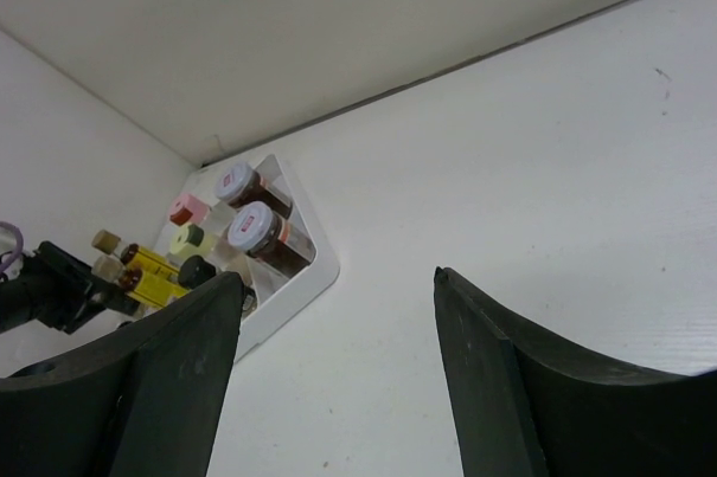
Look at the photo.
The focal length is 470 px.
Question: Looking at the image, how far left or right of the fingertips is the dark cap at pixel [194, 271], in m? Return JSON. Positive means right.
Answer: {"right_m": -0.173}

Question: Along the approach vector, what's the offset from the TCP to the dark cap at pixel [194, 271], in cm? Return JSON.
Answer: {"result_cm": 21.2}

